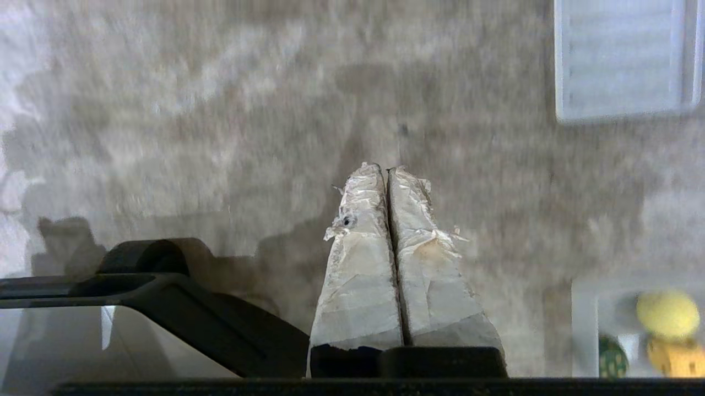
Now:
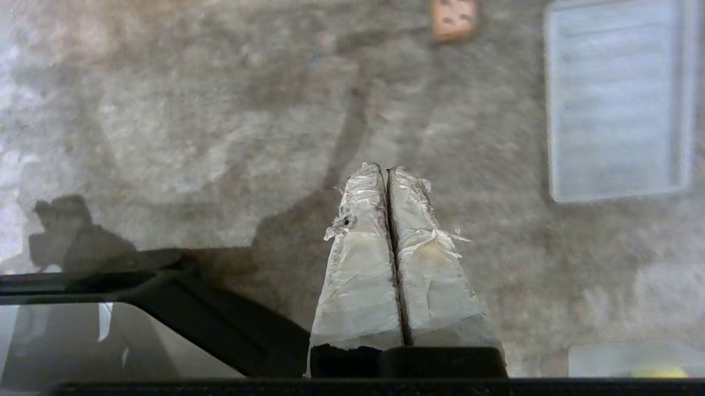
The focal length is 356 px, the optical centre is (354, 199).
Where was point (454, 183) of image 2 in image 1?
[455, 103]
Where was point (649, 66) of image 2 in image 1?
out of view
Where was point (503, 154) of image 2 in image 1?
[506, 72]
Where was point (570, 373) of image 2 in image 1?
[573, 307]
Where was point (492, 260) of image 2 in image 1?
[494, 185]
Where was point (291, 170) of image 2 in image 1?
[287, 89]
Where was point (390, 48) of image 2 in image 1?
out of view
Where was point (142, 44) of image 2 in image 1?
out of view
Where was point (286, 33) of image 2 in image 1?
out of view
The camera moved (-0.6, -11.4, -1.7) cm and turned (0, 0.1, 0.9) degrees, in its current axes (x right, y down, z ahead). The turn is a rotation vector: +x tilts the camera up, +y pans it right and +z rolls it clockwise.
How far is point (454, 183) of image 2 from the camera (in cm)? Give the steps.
Same point in image 1: (455, 103)
Lens distortion: small
Corrected for the turn = (455, 103) rotated by (0, -0.1, -0.9) degrees = (453, 101)
Parallax in y = 101 - 183 = -82 px
Pixels from centre = 101 - 199 = -98 px
Depth = (focal length * move down - pixels from centre * move ahead) / parallax = (356 * (-11.4) - (-98) * (-1.7)) / (-82) = (-4058.4 - 166.6) / (-82) = -4225 / (-82) = 51.5 cm
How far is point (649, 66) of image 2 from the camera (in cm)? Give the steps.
Same point in image 1: out of view, so can't triangulate
Estimated depth ≈ 47.0 cm
